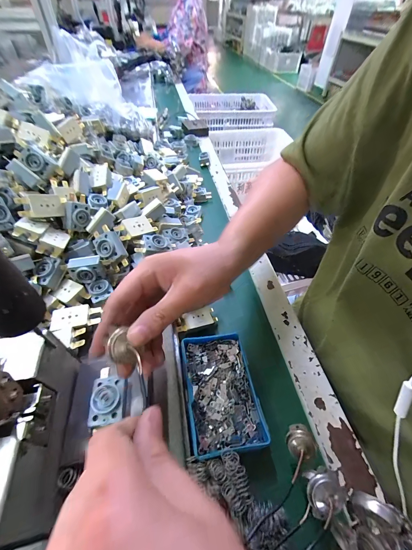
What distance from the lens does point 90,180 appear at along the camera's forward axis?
367 millimetres

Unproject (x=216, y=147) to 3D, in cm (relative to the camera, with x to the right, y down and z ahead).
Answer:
(5.7, -66.6, 129.0)

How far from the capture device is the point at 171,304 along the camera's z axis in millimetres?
191

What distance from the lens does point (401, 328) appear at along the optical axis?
0.236 metres

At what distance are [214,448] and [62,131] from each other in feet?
1.667

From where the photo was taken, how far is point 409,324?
22.8cm

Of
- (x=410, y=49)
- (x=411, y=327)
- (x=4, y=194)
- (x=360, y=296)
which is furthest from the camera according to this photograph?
(x=4, y=194)

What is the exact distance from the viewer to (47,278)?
11.43 inches

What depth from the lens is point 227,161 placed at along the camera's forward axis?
1.316 metres

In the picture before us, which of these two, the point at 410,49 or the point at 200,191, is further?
the point at 200,191

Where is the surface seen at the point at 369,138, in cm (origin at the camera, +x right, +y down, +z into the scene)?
(15.7, -13.1, 23.6)

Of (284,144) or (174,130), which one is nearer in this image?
(174,130)

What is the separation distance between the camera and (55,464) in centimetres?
17.8

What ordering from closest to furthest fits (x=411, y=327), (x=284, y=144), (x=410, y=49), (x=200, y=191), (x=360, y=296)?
(x=410, y=49)
(x=411, y=327)
(x=360, y=296)
(x=200, y=191)
(x=284, y=144)

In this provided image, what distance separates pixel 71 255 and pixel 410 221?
1.197ft

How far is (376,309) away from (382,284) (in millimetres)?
28

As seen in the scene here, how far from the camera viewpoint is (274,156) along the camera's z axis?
124.4cm

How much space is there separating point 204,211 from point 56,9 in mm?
2030

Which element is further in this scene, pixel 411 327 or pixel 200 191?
pixel 200 191

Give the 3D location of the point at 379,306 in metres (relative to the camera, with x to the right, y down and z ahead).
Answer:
(0.177, 0.032, 0.251)

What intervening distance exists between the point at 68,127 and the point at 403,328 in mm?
552

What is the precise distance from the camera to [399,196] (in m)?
0.207

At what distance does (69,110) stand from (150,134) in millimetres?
179
